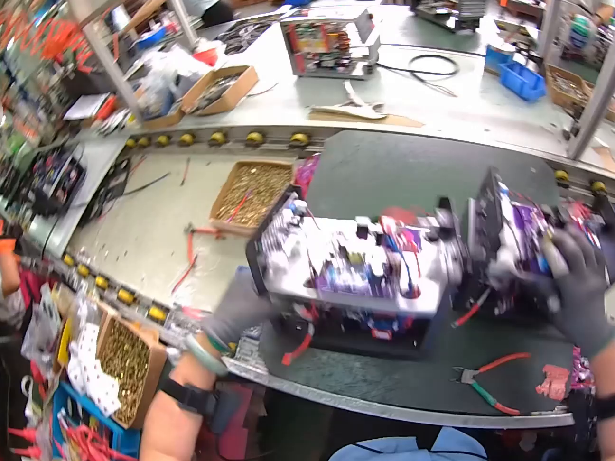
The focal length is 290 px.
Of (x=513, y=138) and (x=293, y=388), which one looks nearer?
(x=293, y=388)

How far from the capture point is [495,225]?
28.8 cm

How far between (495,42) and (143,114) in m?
1.526

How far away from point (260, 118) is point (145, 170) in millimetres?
511

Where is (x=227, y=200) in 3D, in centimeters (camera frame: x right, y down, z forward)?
(-21.8, -7.9, 76.3)

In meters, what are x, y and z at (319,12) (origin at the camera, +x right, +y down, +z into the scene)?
(0.020, -0.711, 0.752)

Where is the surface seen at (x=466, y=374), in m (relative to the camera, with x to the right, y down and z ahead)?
(0.247, 0.231, 0.370)

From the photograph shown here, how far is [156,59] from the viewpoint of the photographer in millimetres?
942

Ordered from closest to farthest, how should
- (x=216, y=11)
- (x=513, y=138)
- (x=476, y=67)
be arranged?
(x=513, y=138)
(x=476, y=67)
(x=216, y=11)

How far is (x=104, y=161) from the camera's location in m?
0.998

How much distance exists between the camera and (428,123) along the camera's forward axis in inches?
26.64

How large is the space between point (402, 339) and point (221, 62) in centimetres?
129.2

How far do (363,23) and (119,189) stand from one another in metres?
1.045

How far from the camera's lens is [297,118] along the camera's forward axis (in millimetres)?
802

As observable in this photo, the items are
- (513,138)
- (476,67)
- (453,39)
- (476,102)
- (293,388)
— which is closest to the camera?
(293,388)

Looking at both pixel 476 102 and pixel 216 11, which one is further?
pixel 216 11

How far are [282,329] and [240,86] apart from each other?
79.8 cm

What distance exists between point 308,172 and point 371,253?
1.318ft

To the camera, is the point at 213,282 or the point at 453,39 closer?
the point at 213,282

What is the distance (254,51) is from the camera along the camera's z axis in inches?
45.57

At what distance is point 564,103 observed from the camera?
0.510 metres

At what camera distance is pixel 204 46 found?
3.541 feet

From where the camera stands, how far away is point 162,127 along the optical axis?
0.957 metres
